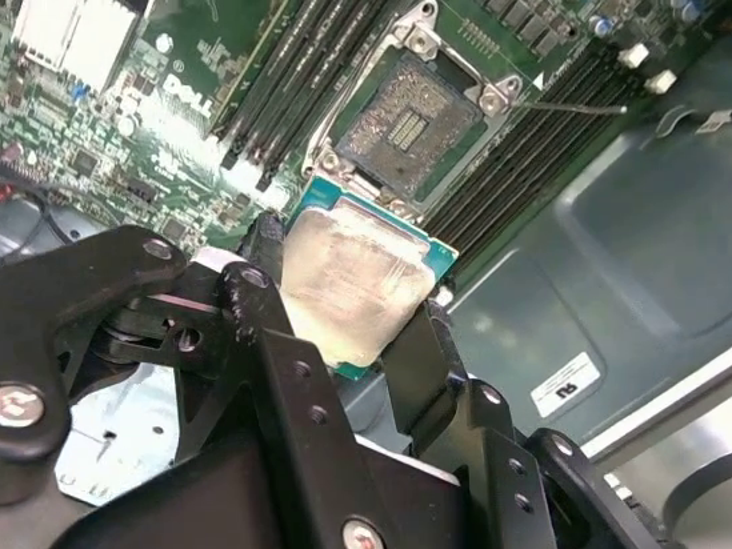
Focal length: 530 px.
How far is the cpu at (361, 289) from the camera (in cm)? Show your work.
True size: about 4.1 cm
Edge pixels: (284, 246), (409, 317)
Apparent size = sqrt((409 - 284)^2 + (317 - 246)^2) = 144 px
Depth = focal length * true size / apparent size = 530 * 4.1 / 144 = 15.1 cm
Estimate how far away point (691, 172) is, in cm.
22.7
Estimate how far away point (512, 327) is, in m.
0.272
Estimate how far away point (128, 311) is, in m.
0.098
